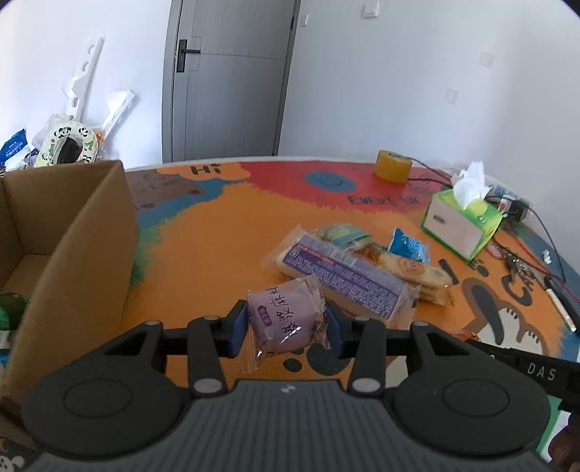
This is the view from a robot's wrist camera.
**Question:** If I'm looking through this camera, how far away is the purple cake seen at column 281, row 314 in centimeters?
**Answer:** I'd say 13.2cm.

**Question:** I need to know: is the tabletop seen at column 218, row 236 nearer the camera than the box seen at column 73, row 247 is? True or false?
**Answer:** False

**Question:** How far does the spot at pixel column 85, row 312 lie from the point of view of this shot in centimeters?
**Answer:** About 10.8cm from the camera.

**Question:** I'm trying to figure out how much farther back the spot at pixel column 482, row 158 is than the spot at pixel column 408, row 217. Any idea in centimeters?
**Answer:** 24.6cm behind.

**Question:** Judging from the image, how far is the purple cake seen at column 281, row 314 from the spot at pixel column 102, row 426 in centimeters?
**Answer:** Somewhere around 10.1cm.

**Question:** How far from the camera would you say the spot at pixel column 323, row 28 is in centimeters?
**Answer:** Roughly 120.5cm from the viewpoint.

